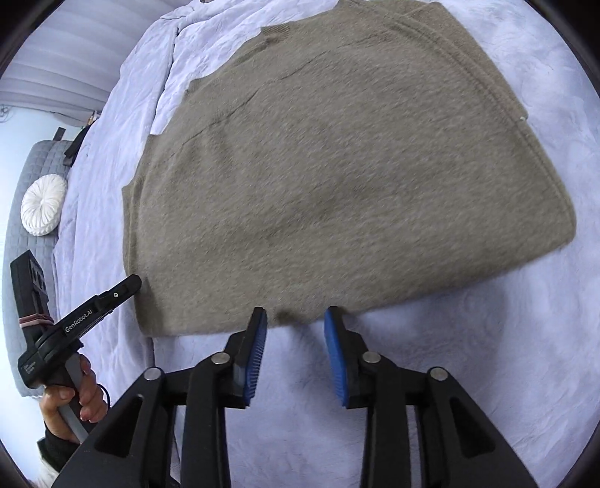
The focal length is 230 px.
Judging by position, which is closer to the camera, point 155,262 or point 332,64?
point 332,64

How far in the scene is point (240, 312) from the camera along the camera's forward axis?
0.164 meters

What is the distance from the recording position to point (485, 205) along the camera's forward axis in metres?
0.098

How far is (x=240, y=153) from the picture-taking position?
0.175 metres

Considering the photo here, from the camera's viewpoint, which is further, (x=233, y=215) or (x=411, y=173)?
(x=233, y=215)

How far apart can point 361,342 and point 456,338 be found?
0.205ft

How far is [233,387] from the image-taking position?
0.224 ft

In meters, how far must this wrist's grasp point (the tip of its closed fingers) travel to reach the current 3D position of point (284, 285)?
0.028

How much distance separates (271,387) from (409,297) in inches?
4.56

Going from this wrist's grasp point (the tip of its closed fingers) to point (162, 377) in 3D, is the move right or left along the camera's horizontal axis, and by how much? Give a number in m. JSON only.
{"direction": "left", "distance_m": 0.050}

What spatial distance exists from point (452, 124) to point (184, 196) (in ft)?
0.771

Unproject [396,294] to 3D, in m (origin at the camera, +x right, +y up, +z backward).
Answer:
(0.057, -0.023, -0.120)

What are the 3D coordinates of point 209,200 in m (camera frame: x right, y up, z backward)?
(-0.075, 0.047, -0.189)

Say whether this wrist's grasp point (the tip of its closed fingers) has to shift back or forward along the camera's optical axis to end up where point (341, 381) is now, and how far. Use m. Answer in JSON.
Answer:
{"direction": "back", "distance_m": 0.056}

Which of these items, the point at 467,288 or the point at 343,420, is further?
the point at 343,420

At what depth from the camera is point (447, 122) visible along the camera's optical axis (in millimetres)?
108

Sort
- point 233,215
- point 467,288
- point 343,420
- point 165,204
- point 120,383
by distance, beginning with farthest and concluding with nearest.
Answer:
point 120,383
point 165,204
point 233,215
point 343,420
point 467,288

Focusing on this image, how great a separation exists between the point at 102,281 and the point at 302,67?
47.5cm

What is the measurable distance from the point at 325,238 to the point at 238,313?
0.085m

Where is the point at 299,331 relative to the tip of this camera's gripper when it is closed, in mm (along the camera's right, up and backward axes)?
(2, -14, -16)

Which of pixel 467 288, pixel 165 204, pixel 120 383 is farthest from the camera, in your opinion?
pixel 120 383

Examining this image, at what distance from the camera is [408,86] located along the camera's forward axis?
0.117 m

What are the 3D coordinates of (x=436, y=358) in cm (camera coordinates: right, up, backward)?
(8.0, -5.9, -10.3)

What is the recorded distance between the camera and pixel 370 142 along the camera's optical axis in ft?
0.433

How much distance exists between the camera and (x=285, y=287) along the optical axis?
15.1 cm

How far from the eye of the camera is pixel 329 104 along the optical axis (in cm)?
14.1

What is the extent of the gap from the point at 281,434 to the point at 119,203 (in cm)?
42.5
